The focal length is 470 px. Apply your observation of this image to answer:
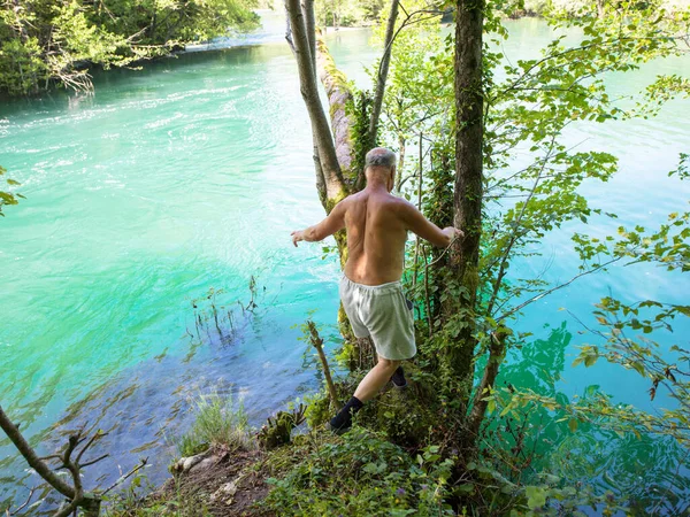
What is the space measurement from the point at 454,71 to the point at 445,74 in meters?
1.08

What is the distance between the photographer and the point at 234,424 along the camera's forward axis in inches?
197

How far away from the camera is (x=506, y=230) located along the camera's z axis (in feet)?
14.5

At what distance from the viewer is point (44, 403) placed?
602 centimetres

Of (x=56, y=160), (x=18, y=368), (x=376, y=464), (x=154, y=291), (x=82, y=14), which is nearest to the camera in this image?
(x=376, y=464)

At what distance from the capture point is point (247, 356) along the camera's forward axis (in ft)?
22.3

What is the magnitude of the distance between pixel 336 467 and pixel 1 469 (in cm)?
407

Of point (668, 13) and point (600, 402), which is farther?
point (668, 13)

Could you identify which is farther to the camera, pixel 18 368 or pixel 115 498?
pixel 18 368

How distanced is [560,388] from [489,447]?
3020mm

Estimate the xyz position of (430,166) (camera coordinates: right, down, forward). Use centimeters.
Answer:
(87, -94, 477)

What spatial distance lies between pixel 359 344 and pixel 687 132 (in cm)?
1487

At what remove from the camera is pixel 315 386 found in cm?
606

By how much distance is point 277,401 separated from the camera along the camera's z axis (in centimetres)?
586

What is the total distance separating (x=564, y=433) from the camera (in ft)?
17.4

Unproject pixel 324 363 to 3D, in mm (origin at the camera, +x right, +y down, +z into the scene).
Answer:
(-158, 828, 3699)

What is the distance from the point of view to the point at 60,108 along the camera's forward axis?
2078 centimetres

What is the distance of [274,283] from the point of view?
351 inches

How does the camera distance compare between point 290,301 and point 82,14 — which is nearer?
point 290,301

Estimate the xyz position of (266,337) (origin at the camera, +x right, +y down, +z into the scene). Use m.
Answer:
(-1.22, 1.22, 7.26)

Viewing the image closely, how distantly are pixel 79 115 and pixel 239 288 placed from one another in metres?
15.8

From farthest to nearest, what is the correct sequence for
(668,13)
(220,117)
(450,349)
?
(220,117)
(668,13)
(450,349)

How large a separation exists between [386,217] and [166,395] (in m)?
4.27
